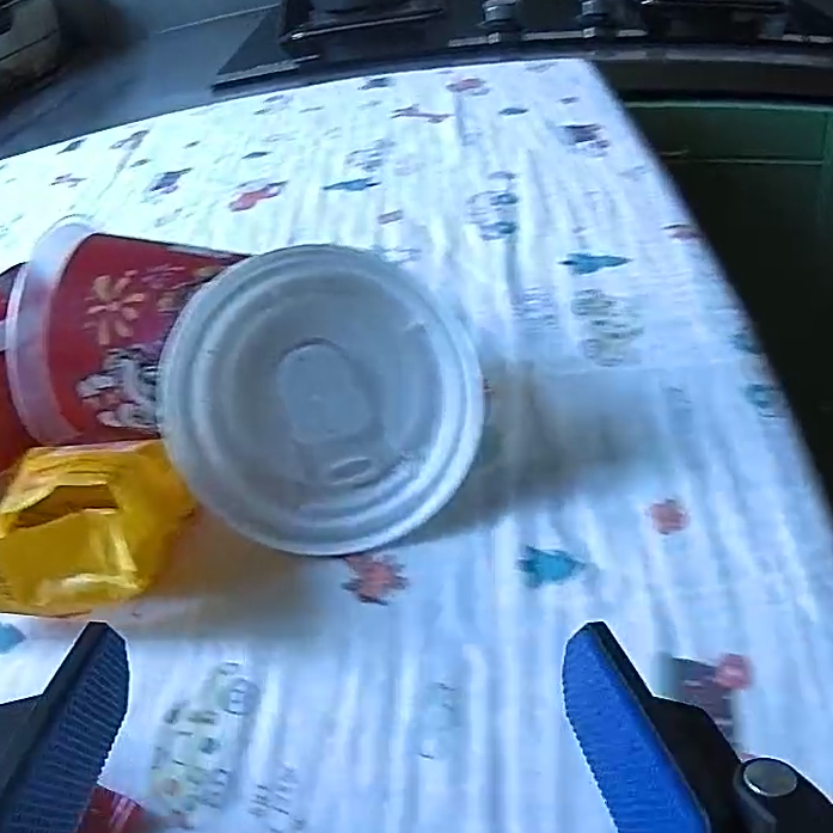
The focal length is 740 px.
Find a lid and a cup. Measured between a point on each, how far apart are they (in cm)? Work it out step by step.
Lid: at (317, 393), depth ~ 22.9 cm
Cup: at (98, 301), depth ~ 23.5 cm
Gap in the image plane ~ 8.1 cm
Depth gap = 23.5 - 22.9 = 0.6 cm
Total distance = sqrt(gap in the image plane**2 + depth gap**2) = sqrt(8.1**2 + 0.6**2) = 8.1 cm
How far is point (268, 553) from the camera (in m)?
0.237
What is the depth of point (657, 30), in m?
0.637
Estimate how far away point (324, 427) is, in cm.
23.1
